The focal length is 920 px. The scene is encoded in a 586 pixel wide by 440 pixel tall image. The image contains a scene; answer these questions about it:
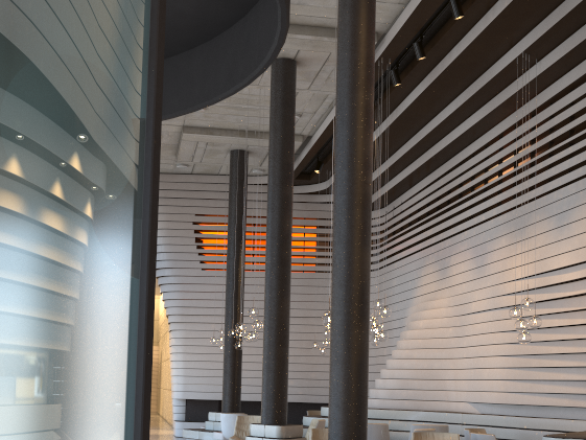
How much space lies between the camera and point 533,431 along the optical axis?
42.6 feet

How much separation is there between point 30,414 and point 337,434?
7.01 m

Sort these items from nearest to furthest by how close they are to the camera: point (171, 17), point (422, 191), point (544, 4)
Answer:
point (171, 17) → point (544, 4) → point (422, 191)

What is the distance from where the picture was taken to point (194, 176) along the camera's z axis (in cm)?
2168

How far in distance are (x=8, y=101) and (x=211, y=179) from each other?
19.9 m

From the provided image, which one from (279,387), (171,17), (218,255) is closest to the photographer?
(171,17)

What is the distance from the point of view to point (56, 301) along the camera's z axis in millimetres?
1816

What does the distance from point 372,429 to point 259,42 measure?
10.2 m

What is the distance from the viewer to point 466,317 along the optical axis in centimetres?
1512

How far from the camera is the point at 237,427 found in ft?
48.8

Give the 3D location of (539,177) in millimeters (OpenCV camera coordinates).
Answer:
(3386, -577, 12797)

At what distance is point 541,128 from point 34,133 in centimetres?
1196

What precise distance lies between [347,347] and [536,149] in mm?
5887

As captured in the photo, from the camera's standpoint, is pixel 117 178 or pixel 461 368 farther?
pixel 461 368

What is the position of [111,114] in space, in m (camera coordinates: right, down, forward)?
(-0.38, -0.22, 1.97)

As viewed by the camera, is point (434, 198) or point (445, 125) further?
point (434, 198)

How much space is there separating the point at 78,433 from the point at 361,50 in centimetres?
769

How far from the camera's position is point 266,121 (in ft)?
57.0

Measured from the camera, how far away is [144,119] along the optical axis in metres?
2.05

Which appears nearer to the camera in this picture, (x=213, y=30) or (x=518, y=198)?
(x=213, y=30)

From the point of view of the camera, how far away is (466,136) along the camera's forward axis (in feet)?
50.2

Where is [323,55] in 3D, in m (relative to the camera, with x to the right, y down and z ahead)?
(0.43, -2.34, 13.57)

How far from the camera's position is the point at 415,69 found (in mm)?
13846
